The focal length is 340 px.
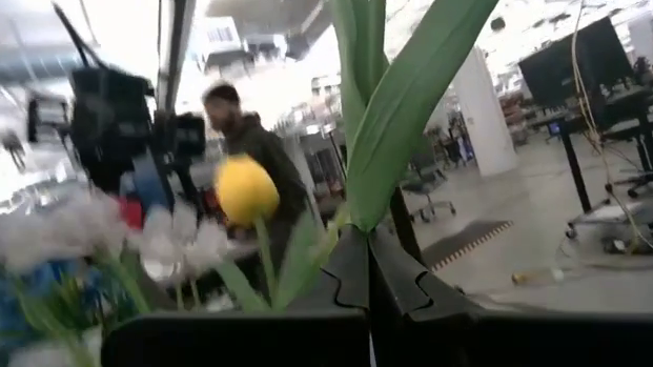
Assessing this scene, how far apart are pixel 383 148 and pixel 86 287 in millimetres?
390

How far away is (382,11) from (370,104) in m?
0.037

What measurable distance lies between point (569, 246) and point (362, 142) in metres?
3.027

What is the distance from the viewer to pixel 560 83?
2.529m

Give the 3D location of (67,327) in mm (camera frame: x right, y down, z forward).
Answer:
(-266, 148, 347)

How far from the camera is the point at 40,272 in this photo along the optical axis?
1.117 feet

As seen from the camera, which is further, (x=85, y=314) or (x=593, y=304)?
(x=593, y=304)

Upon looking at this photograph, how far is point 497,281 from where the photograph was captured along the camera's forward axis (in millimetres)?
2388

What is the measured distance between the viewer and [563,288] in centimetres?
201.8

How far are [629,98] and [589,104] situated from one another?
0.736 ft

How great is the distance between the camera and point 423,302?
6.0 centimetres

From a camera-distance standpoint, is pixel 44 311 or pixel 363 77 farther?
pixel 44 311

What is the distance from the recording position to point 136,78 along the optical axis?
44.1 centimetres

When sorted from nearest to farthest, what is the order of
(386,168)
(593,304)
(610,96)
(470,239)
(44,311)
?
(386,168)
(44,311)
(593,304)
(610,96)
(470,239)

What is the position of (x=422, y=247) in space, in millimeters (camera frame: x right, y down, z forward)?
(1005, 672, 3514)

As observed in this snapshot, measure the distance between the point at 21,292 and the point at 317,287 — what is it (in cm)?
41.0

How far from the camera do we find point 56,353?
1.113 ft

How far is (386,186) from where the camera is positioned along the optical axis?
110 millimetres

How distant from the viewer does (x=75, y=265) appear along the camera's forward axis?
0.357 meters

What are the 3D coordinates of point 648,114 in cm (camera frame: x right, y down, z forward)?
(223.2, -48.1, 227.5)

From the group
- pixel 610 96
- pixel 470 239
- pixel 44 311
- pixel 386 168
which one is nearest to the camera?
pixel 386 168

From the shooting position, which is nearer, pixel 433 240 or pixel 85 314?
pixel 85 314

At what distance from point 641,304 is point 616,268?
0.416 metres
